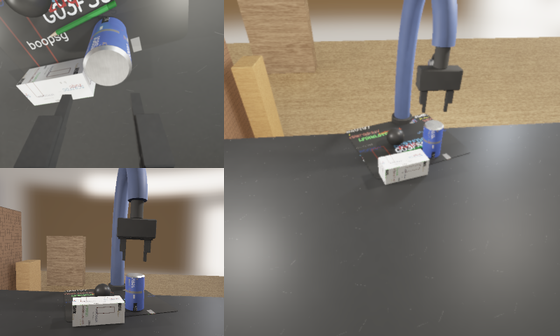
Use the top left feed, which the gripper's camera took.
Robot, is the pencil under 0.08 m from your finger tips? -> No.
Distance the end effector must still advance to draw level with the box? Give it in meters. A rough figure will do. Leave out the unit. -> 0.11
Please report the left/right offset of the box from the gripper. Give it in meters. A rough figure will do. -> 0.10 to the left
